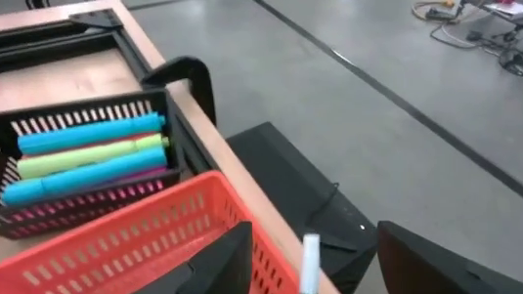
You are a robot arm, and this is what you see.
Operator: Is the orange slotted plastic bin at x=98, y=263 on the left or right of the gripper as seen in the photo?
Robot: Left
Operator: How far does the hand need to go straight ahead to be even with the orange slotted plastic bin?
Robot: 0.084 m
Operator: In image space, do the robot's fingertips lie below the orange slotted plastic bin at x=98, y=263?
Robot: No
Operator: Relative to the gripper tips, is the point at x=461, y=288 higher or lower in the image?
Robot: Lower
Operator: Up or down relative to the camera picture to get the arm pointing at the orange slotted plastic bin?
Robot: Down
